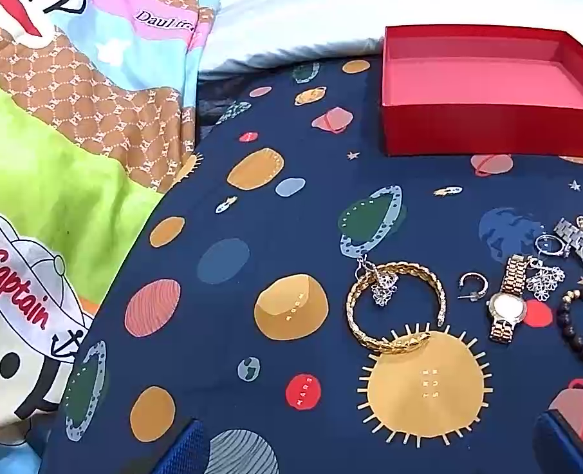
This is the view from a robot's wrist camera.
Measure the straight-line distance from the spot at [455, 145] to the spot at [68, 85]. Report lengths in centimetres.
Somewhere around 44.0 centimetres.
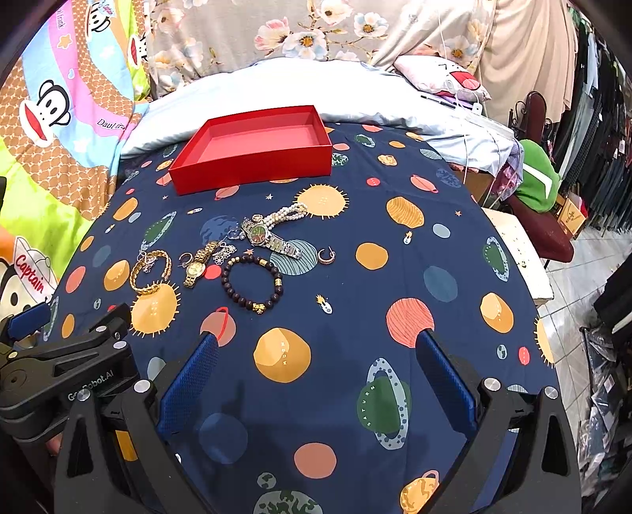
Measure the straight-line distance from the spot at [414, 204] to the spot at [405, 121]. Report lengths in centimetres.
Somewhere around 33.2 centimetres.
